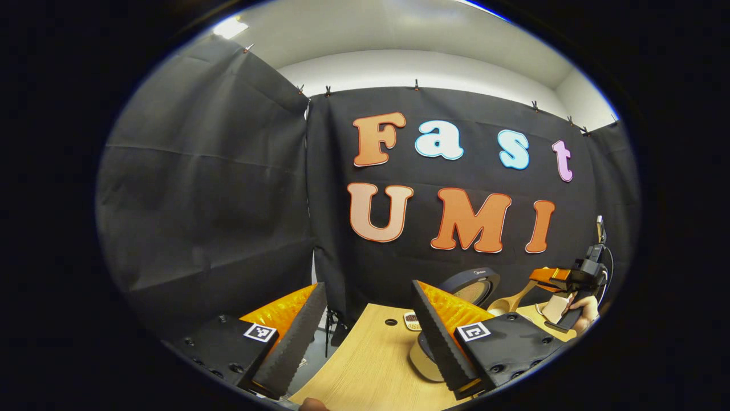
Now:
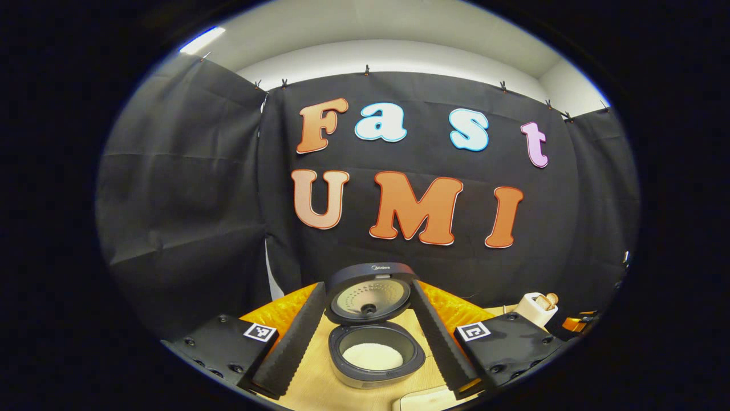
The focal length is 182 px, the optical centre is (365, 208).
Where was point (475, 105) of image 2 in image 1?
[517, 126]
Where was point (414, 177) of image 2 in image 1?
[472, 193]
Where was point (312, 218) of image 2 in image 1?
[371, 232]
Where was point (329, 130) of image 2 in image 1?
[389, 144]
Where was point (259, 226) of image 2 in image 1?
[309, 240]
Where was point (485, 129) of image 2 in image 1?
[526, 149]
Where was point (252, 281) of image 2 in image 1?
hidden
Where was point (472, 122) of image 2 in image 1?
[516, 142]
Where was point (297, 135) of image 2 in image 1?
[352, 146]
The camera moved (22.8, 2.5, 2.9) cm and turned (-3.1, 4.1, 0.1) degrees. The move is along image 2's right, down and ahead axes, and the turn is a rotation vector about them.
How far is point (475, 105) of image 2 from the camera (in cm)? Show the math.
Same point in image 1: (517, 126)
Lens distortion: too large to triangulate
Estimated depth ≈ 62.3 cm
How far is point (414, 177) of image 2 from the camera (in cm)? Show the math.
Same point in image 1: (472, 193)
Lens distortion: too large to triangulate
Estimated depth ≈ 71.8 cm
